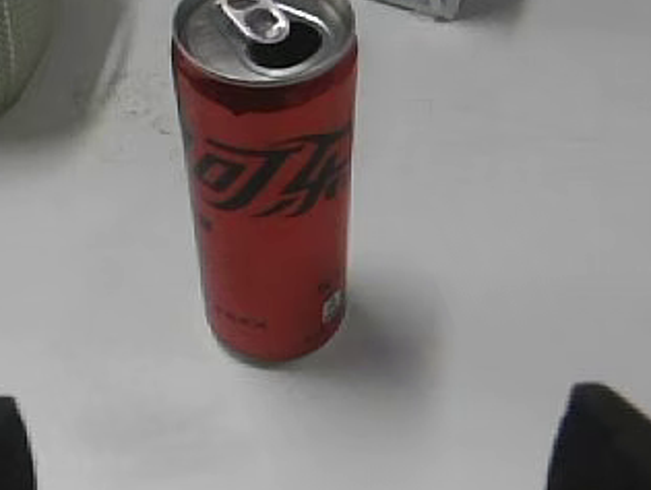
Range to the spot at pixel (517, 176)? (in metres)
It's 0.444 metres away.
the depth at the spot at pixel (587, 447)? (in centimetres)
That's 10.7 centimetres.
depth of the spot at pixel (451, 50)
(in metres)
0.500 metres.
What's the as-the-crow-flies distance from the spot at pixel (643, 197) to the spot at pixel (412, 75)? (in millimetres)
I get 124 millimetres.
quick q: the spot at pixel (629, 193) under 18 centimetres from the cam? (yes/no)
No.
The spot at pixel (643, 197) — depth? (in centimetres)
43.5 centimetres from the camera.
